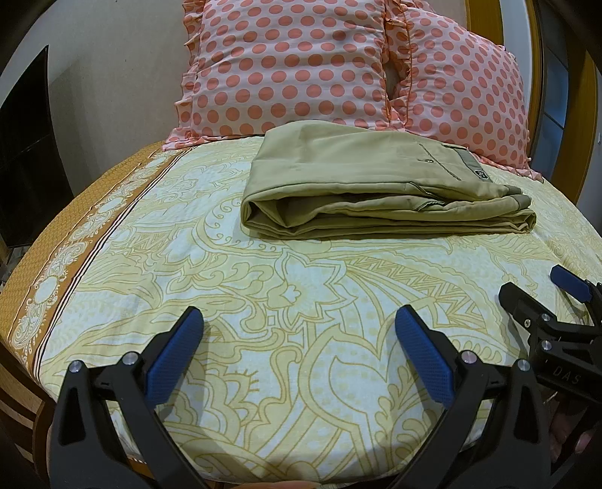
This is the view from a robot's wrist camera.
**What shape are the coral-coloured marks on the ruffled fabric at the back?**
Round dots

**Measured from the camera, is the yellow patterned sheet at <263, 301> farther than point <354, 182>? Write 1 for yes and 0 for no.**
0

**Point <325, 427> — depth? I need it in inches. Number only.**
2.9

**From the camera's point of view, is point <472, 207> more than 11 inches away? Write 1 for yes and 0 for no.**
0

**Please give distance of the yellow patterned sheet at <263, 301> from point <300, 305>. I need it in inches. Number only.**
0.8

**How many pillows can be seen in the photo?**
There are two pillows.

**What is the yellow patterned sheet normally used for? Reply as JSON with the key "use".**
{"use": "covering a bed or mattress"}

